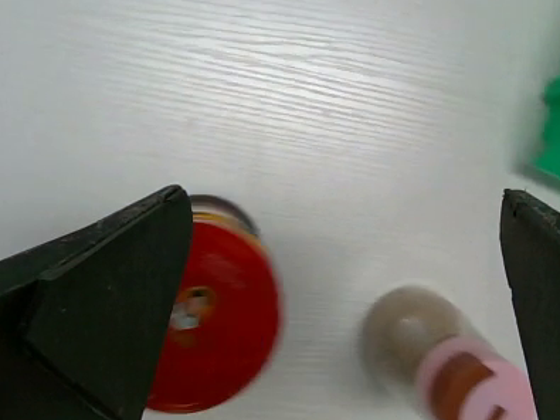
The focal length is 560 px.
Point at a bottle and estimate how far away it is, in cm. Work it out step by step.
Pixel: (423, 351)
Edges: (416, 409), (482, 338)
Size in the image = √((482 - 416)² + (409 - 338)²) = 97 px
Physical size ≈ 4.6 cm
Distance from the camera = focal length × physical size / size in the image = 560 × 4.6 / 97 = 26.6 cm
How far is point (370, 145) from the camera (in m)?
0.345
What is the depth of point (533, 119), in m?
0.374
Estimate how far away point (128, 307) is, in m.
0.111
